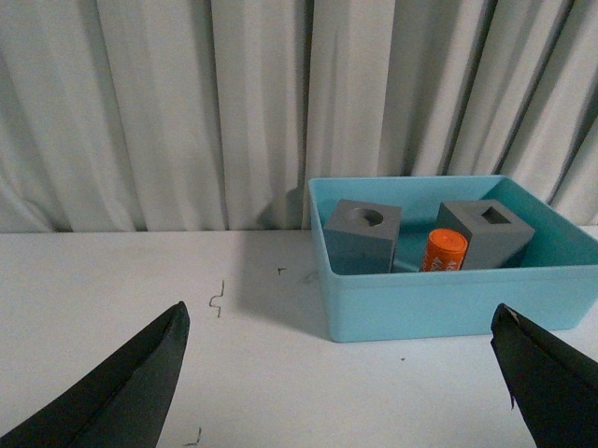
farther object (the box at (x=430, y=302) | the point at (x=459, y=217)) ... the point at (x=459, y=217)
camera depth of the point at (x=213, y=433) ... 33.2 cm
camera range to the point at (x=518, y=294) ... 39.1 cm
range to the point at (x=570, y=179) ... 60.1 cm
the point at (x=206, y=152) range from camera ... 54.2 cm
